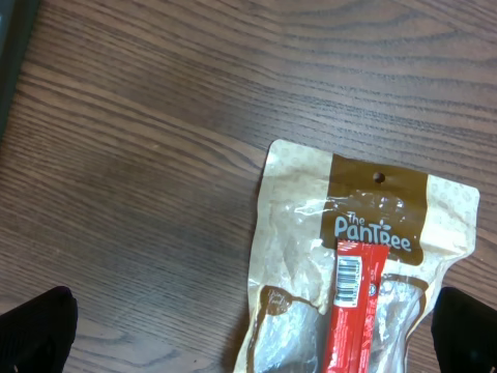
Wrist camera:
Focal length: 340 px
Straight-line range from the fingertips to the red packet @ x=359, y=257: 13.8 cm.
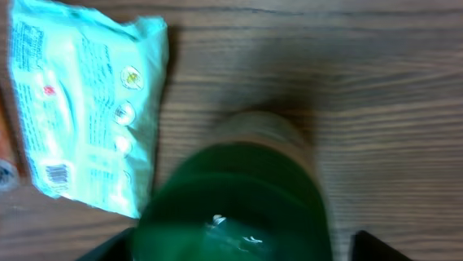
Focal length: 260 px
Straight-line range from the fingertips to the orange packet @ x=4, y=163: 18.1 cm.
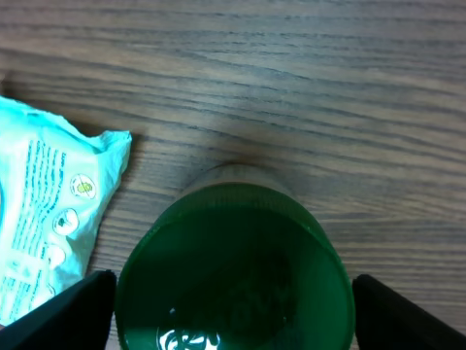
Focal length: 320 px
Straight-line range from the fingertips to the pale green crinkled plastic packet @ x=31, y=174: 10.8 cm.
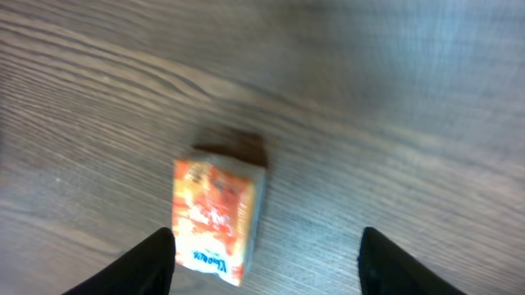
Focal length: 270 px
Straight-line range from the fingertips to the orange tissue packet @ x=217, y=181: 5.9 cm.
